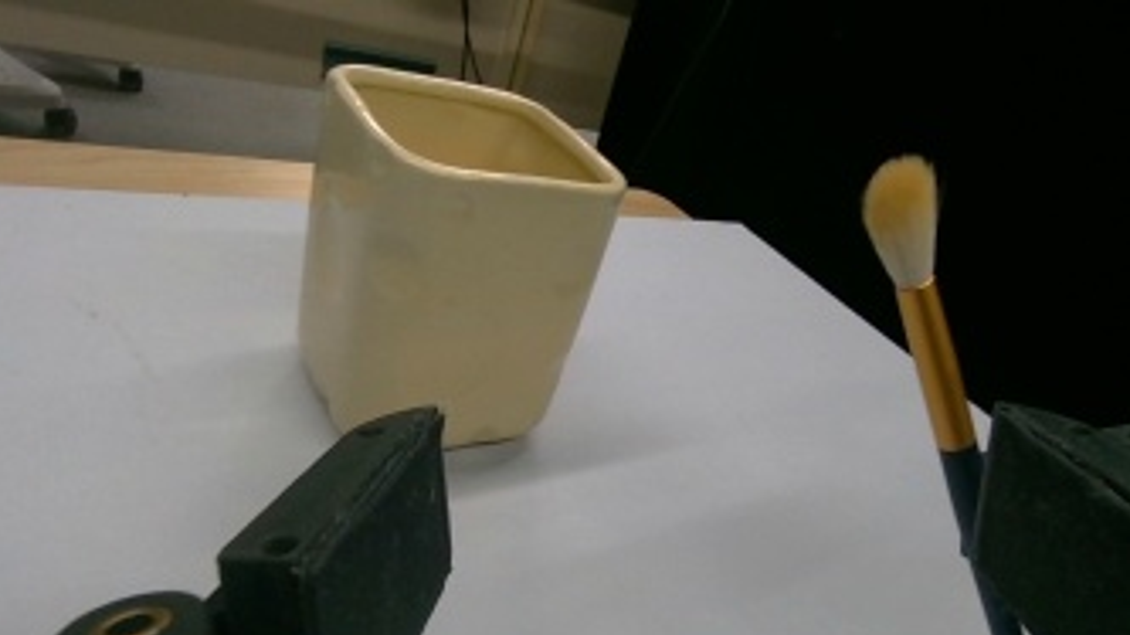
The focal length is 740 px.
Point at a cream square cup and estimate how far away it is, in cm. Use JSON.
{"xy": [466, 195], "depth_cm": 20.1}
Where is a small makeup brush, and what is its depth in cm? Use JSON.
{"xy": [900, 198], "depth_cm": 11.8}
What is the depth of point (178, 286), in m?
0.296
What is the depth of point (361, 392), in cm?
23.8
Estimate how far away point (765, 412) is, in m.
0.374
